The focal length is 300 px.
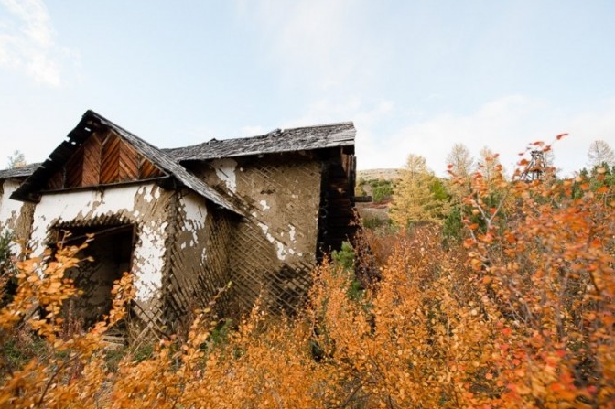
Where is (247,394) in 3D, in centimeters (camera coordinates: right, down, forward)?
(-59, 185, 277)

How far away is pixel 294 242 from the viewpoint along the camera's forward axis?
8290 mm

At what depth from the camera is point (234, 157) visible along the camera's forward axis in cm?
895

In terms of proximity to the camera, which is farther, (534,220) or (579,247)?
(534,220)

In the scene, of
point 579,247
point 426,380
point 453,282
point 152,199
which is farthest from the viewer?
point 152,199

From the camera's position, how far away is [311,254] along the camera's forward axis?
26.7ft

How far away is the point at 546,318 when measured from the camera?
9.15 feet

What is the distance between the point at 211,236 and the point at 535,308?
7.00 metres

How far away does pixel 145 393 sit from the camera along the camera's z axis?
2072 millimetres

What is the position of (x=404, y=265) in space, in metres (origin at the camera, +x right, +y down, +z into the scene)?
(2.31, 1.49, 7.24)

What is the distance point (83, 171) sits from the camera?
24.9 ft

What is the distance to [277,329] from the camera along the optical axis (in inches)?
277

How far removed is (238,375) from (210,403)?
906 millimetres

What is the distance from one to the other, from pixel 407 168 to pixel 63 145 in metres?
25.9

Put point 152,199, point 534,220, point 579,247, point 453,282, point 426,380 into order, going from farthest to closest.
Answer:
point 152,199
point 453,282
point 426,380
point 534,220
point 579,247

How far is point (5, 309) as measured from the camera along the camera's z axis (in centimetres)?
158

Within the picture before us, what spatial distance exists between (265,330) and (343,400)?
391 centimetres

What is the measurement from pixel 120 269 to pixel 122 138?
4035 mm

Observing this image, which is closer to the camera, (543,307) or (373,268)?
(543,307)

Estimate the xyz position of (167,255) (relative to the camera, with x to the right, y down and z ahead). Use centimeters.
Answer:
(-305, 113, 622)

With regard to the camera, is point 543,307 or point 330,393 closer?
point 543,307

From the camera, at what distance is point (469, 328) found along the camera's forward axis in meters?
3.07

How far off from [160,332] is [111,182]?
3.96 metres
